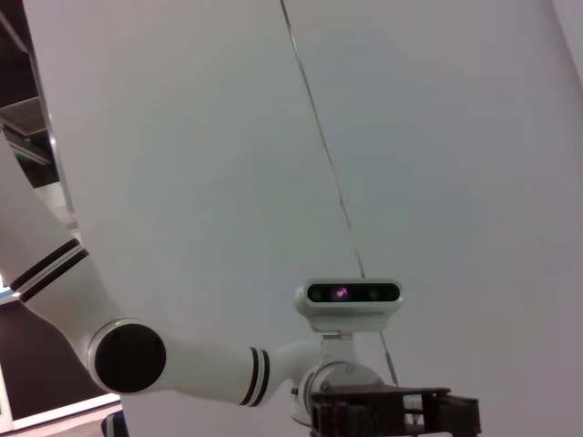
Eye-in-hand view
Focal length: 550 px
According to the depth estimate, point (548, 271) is 79.2 cm from the camera.
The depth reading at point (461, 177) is 80.2 cm.
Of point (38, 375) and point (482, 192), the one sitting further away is point (38, 375).
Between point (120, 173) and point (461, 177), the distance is 50.1 cm.
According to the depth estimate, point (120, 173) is 82.5 cm from the camera.
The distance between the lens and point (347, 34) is 82.1 cm.
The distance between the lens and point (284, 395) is 79.1 cm.
